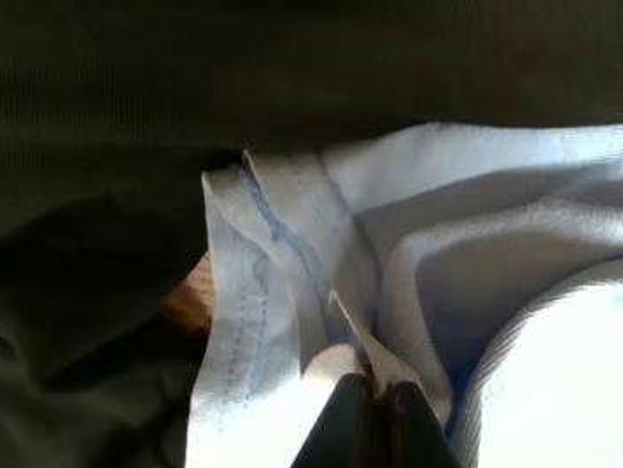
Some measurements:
Query: Could you tell me how far apart the surface at 567,39 and the surface at 88,155 really are? I need it in mm.
Result: about 105 millimeters
Query: Could you figure out which of the surface at 315,88 and the surface at 588,193 is farther away?
Result: the surface at 588,193
Query: Estimate how far the surface at 588,193 lies from the surface at 228,32 in the physical scene. I need it in mm.
Result: about 94 millimeters
Query: Which is nearer to the camera, would you say: the surface at 440,86 or the surface at 534,209?
Result: the surface at 440,86
